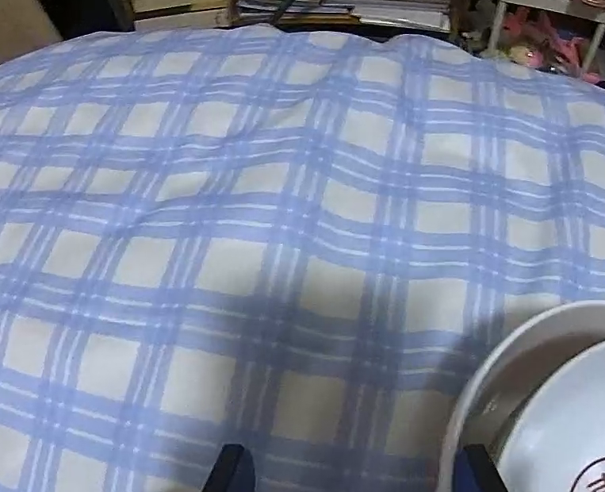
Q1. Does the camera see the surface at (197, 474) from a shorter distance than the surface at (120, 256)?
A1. yes

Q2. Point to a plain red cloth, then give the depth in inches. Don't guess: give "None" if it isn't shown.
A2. None

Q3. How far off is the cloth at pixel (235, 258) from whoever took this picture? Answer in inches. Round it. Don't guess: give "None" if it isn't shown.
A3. approximately 9 inches

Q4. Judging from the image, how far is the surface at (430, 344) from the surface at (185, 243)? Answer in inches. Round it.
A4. approximately 5 inches

